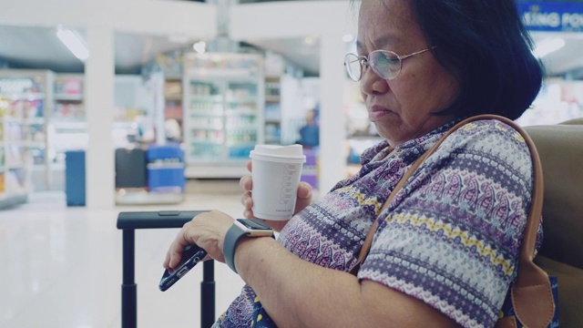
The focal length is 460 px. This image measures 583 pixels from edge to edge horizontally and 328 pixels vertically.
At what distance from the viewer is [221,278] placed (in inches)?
135

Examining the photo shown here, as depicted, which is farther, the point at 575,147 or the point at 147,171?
the point at 147,171

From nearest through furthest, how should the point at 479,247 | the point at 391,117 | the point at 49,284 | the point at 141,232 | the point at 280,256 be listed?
the point at 479,247 < the point at 280,256 < the point at 391,117 < the point at 49,284 < the point at 141,232

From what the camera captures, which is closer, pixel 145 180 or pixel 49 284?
pixel 49 284

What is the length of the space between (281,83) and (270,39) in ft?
5.60

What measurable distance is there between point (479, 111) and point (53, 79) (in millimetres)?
12677

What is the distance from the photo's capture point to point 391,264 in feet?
2.16

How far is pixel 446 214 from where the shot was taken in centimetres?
66

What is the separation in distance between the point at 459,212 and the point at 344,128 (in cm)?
738

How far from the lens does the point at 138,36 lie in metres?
9.71

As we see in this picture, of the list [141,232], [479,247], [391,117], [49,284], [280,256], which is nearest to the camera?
[479,247]

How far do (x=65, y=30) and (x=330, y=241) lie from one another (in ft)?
31.8

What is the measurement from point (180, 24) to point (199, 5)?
52 centimetres

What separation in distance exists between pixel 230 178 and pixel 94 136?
3071 mm

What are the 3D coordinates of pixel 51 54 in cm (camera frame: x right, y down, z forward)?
(-637, -292, 1234)

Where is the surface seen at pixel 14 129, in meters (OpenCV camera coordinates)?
(-4.65, -0.57, 7.79)

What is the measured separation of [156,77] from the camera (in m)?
10.5

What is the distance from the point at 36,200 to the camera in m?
8.52

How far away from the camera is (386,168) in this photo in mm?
884

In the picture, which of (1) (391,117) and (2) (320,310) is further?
(1) (391,117)

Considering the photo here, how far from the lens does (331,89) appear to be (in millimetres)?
7930

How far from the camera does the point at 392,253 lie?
2.19ft

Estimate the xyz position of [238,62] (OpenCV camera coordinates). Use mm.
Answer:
(-1142, -2177, 9961)
